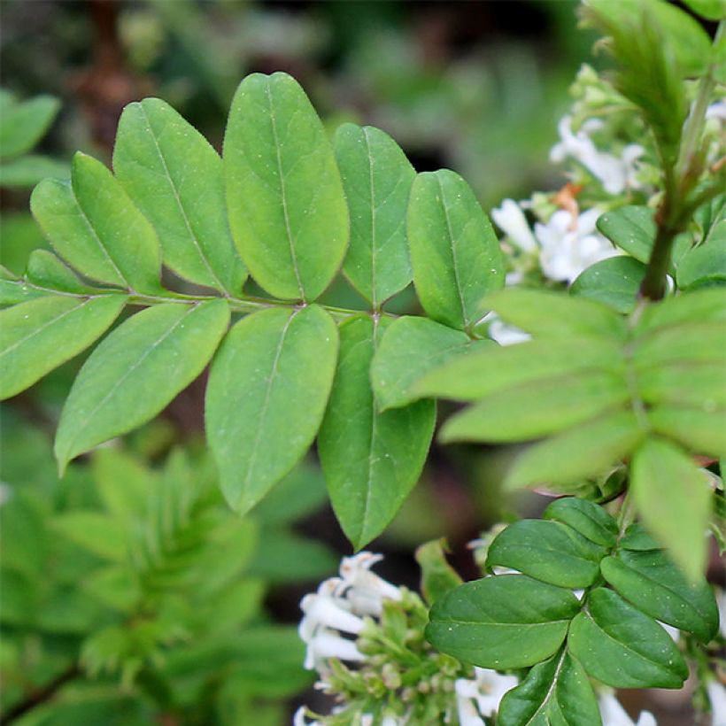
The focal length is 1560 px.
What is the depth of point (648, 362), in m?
0.136
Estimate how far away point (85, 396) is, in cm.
15.6
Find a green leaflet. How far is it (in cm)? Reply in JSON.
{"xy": [369, 439], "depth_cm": 15.7}
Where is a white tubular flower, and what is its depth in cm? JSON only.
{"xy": [571, 244], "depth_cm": 18.7}
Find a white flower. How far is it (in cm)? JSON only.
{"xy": [596, 158], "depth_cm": 20.0}
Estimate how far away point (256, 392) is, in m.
0.154
